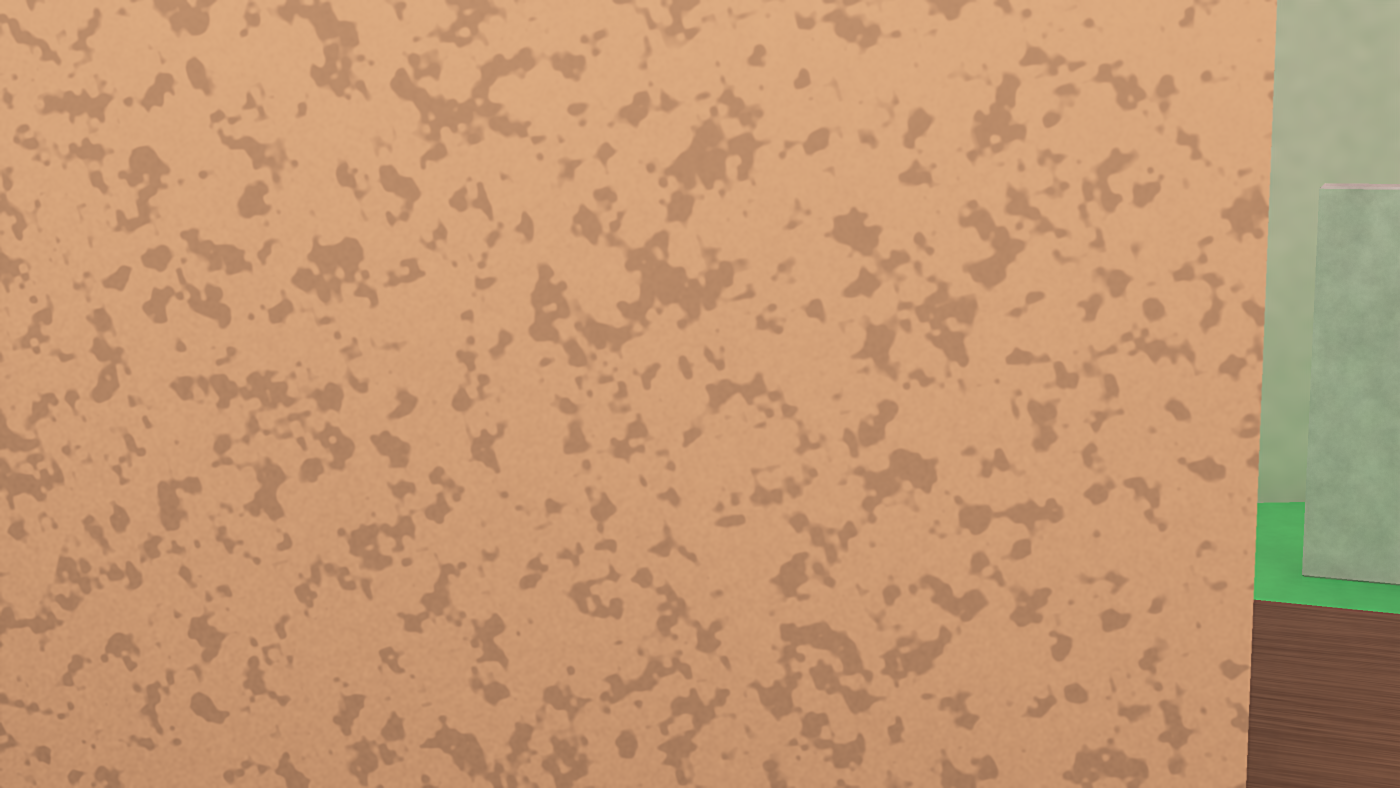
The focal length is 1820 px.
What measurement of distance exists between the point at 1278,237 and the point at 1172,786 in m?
3.75

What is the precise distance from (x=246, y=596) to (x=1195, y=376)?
0.288 ft

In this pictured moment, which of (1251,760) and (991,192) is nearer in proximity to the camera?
(991,192)

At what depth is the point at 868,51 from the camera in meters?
0.15

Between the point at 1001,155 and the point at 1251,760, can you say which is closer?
the point at 1001,155

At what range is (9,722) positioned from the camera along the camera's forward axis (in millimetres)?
177

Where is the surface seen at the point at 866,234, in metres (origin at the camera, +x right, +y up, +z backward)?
(0.014, 0.013, -0.152)

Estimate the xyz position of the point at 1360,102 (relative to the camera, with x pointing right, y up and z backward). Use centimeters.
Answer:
(132.8, 58.6, -365.2)

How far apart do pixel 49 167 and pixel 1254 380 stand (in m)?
0.11

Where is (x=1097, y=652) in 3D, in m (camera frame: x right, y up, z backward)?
(0.034, -0.022, -0.155)

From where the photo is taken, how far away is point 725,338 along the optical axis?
0.511 ft

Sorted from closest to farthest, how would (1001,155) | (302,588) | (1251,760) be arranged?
1. (1001,155)
2. (302,588)
3. (1251,760)

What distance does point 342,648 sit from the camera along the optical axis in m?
0.17

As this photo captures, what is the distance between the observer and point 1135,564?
15.3 cm

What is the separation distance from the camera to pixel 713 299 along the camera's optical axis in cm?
15.5

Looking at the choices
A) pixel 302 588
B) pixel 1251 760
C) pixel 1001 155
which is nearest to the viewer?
pixel 1001 155

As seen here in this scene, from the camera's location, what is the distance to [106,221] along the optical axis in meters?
0.17

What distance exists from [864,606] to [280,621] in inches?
2.15

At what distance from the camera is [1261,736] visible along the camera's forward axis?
497mm

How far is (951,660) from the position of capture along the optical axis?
0.16 meters

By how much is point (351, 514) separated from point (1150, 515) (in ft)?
0.23
